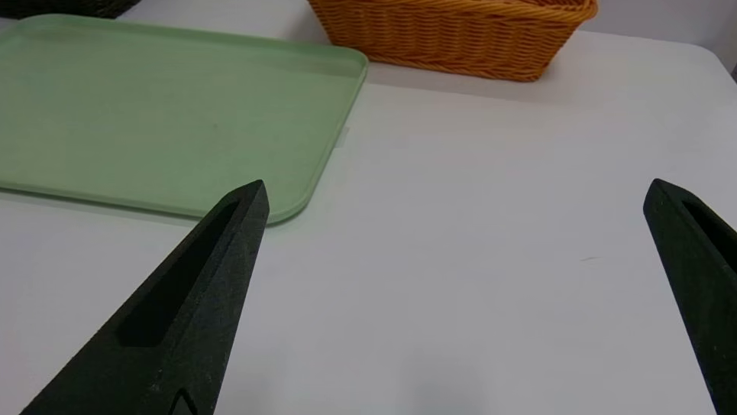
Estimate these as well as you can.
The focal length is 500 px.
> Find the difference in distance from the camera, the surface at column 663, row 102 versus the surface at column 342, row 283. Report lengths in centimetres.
The gap is 17.5 centimeters.
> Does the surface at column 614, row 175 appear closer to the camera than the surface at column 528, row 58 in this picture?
Yes.
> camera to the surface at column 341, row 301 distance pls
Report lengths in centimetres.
29.9 centimeters from the camera.
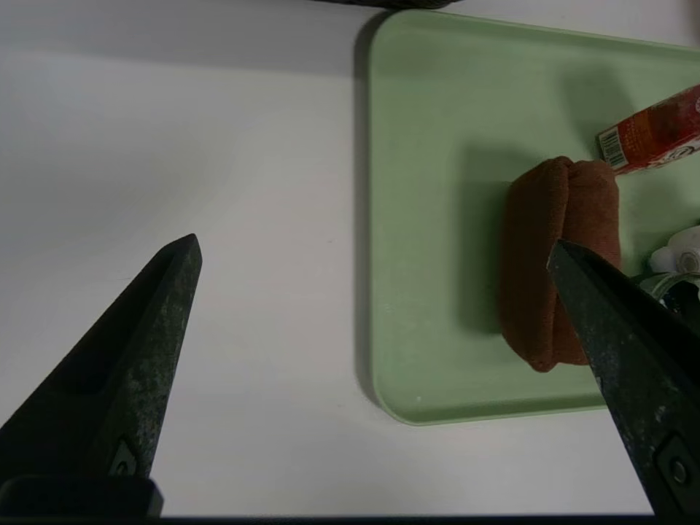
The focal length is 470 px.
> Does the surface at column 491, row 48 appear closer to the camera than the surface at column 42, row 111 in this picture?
No.
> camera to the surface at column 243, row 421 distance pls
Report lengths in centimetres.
28.2 centimeters from the camera.
